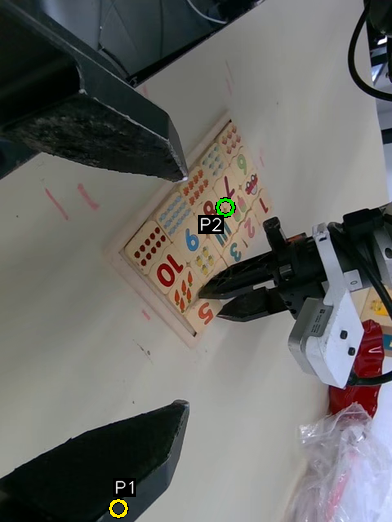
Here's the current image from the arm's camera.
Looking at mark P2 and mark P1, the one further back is mark P2.
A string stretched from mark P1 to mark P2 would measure 11 inches.
